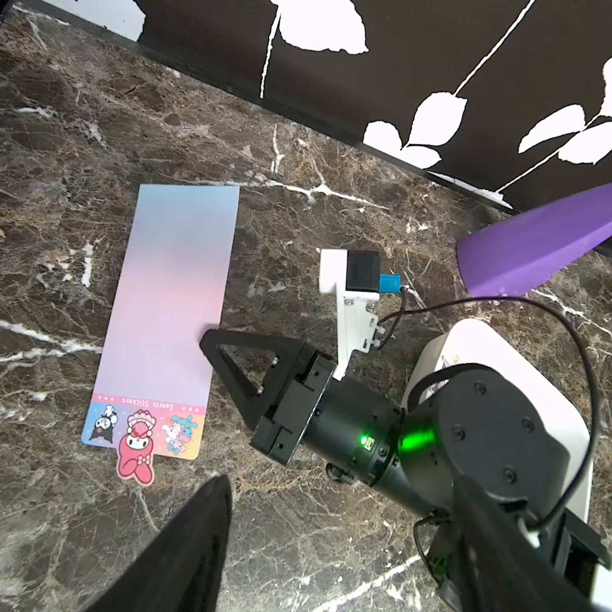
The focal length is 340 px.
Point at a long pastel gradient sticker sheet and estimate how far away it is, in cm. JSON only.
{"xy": [169, 296], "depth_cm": 33.2}
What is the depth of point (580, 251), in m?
0.42
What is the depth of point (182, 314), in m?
0.33
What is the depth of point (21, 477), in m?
0.25
